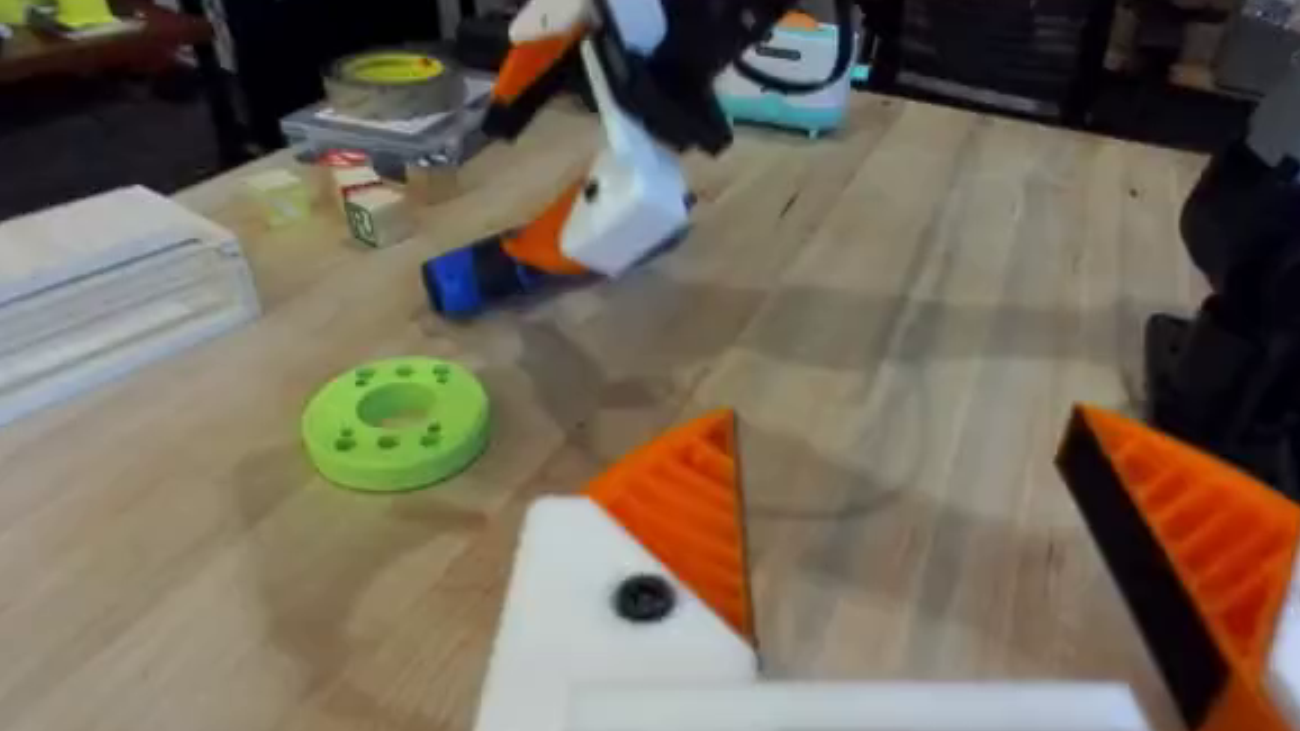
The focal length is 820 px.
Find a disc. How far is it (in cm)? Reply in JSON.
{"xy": [399, 421], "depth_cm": 42.2}
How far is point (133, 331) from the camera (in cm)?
45.3
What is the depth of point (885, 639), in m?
0.339
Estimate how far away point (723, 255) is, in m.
0.597
